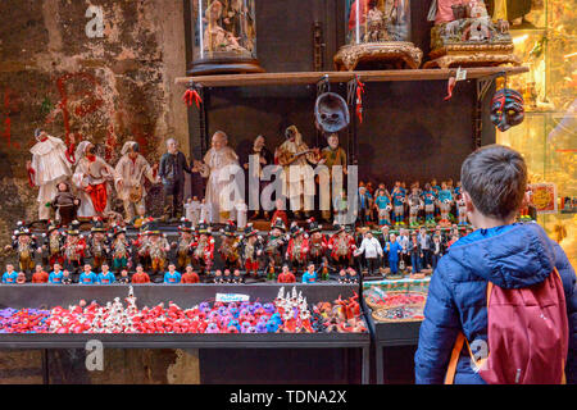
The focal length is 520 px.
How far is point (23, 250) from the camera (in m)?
4.062
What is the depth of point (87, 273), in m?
3.896
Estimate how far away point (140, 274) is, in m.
3.908
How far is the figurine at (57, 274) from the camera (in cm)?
392.2
